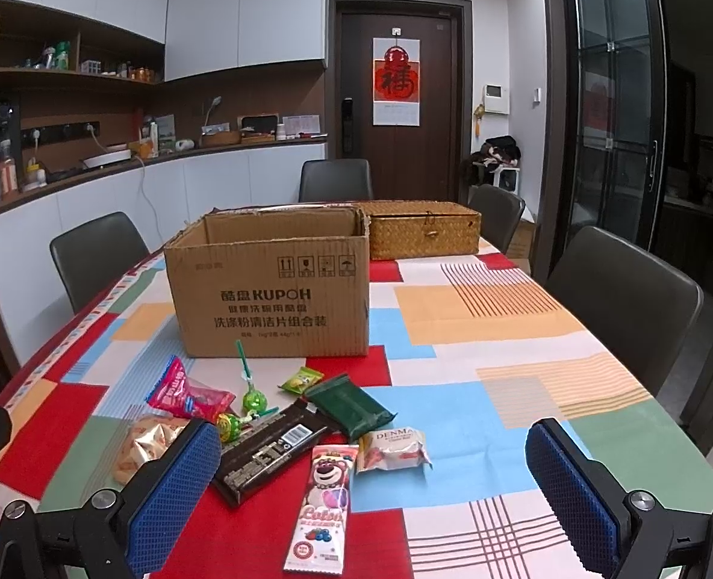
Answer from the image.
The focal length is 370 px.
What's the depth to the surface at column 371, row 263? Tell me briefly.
Depth: 74.0 cm.
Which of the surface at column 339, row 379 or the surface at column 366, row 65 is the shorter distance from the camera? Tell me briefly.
The surface at column 339, row 379 is nearer the lens.
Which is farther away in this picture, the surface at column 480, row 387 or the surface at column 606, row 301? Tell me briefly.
The surface at column 606, row 301 is the farther one.
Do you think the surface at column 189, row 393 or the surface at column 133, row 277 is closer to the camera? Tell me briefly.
The surface at column 189, row 393, it seems.
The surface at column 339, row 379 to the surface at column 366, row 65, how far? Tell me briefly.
Roughly 254.1 cm in a straight line.
